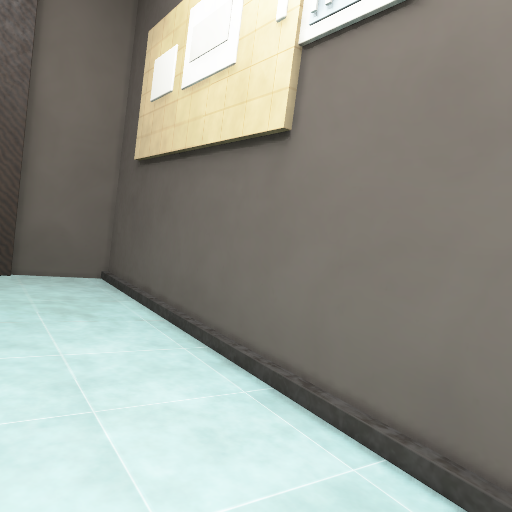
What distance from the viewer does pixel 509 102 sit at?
88.8cm

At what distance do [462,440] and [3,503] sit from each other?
0.898 m

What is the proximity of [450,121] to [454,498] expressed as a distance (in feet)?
2.727

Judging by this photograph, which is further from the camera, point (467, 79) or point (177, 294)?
point (177, 294)

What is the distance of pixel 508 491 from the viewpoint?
834 mm

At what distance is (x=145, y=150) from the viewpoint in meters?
2.639

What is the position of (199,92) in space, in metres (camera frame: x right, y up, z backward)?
(-0.276, 0.800, -2.057)

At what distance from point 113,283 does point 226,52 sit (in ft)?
5.784

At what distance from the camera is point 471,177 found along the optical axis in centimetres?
94.3

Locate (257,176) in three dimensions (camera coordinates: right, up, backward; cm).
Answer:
(0.6, 31.2, -164.8)

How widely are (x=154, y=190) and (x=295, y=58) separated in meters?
1.356

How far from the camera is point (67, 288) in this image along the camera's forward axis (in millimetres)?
2649

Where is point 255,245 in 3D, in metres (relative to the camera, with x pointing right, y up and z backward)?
(-0.002, 0.041, -1.624)

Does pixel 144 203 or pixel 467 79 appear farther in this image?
pixel 144 203

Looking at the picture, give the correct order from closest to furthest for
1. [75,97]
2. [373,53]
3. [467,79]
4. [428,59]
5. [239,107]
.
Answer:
[467,79] → [428,59] → [373,53] → [239,107] → [75,97]

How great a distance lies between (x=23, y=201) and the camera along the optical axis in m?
2.863

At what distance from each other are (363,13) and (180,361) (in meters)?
1.281

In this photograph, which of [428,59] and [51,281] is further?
[51,281]

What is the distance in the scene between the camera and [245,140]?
1.741m

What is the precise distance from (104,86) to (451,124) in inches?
108.52

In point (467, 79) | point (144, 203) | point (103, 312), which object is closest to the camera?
point (467, 79)

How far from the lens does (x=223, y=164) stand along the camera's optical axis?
187.8cm

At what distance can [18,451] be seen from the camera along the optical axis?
0.856 m
